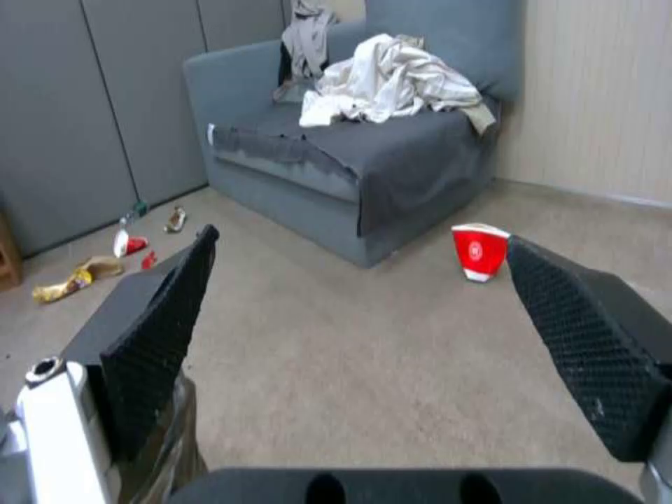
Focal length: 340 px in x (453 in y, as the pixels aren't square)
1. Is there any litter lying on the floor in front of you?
Yes, there are several pieces of litter on the floor.
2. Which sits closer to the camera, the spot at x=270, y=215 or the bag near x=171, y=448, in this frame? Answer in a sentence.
The bag near x=171, y=448 sits closer.
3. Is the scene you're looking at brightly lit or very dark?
Brightly lit
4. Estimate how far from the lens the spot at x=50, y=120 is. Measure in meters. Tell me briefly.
1.52 m, roughly.
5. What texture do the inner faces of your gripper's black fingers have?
They have a rough, finely bumped texture.
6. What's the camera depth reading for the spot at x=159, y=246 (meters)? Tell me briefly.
Close to 1.46 m.
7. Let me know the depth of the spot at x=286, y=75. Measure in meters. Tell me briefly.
Maybe 1.94 m.
